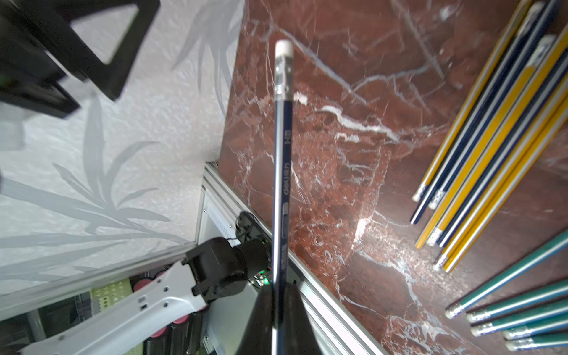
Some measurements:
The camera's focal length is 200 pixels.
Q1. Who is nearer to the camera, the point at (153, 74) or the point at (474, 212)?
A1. the point at (474, 212)

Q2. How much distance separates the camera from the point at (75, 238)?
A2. 0.47 m

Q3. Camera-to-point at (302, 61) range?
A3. 0.32 m

